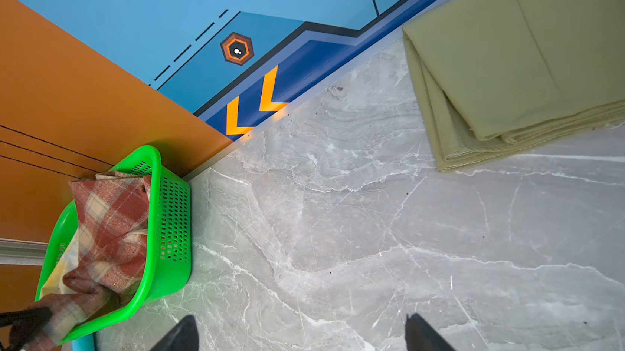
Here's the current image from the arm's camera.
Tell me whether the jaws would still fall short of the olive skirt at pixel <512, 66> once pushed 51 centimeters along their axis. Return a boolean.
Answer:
False
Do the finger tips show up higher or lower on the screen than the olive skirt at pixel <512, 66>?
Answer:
Lower
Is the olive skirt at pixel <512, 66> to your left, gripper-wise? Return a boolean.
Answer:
False
